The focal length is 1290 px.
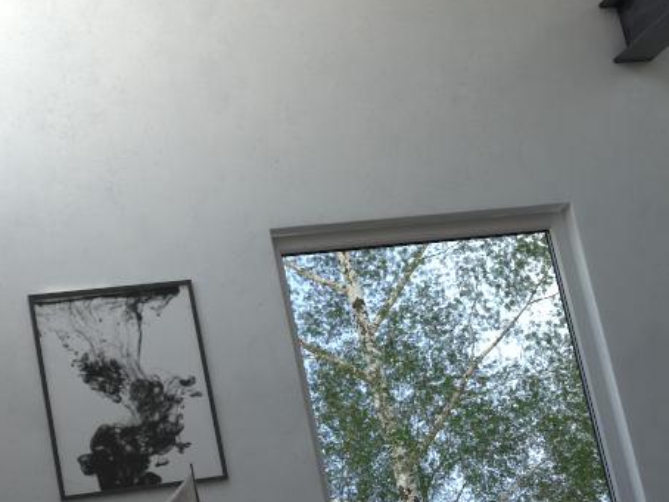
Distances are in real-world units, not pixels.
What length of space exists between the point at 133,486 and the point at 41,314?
1.76ft

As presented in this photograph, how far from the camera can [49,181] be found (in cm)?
364

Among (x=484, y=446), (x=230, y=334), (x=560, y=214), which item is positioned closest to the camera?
(x=230, y=334)

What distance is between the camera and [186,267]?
3.69 m

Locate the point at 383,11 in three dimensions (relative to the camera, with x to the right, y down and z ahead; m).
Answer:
(0.15, -0.73, 4.22)

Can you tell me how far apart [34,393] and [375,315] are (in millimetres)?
1084

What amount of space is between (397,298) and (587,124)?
33.9 inches

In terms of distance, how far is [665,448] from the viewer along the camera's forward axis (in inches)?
158

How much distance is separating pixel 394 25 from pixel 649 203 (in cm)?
97

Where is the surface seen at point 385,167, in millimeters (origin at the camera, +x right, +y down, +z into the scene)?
(148, -246, 4025)

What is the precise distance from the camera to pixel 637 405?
13.2 ft

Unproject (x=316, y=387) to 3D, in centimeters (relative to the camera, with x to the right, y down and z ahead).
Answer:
(-5, 40, 380)

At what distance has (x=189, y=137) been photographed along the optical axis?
12.6 ft

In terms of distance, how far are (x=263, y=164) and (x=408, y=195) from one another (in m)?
0.46

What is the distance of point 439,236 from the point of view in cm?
407

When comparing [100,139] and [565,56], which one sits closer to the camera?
[100,139]

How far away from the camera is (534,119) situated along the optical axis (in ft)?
14.0

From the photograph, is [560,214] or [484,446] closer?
[484,446]

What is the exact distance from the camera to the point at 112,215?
145 inches

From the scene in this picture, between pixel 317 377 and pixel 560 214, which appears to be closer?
pixel 317 377

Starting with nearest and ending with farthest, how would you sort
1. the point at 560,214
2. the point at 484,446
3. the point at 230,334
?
the point at 230,334 < the point at 484,446 < the point at 560,214

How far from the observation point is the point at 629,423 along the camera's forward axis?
4.00 metres

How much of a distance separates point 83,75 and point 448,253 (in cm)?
123
